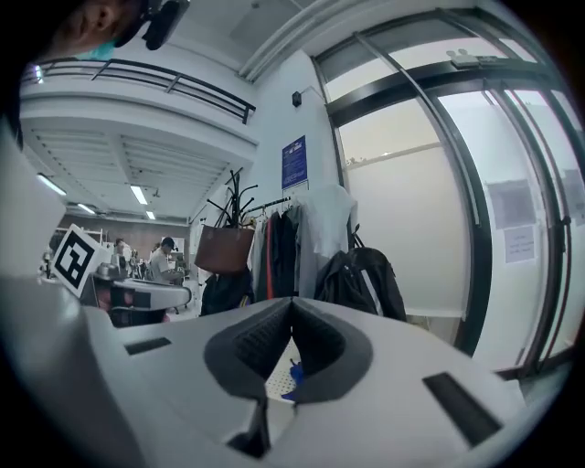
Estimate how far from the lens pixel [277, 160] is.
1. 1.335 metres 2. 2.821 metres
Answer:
1.
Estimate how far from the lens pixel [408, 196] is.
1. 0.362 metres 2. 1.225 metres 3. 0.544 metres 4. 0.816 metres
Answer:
4.
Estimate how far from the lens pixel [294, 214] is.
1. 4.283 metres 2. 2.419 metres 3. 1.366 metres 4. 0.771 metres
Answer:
4.
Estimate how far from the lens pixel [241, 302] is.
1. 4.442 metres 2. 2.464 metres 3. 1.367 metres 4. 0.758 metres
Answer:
4.
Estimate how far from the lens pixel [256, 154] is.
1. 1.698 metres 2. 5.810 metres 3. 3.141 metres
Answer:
1.
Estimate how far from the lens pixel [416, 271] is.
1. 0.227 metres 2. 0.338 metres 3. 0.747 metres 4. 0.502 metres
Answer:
3.
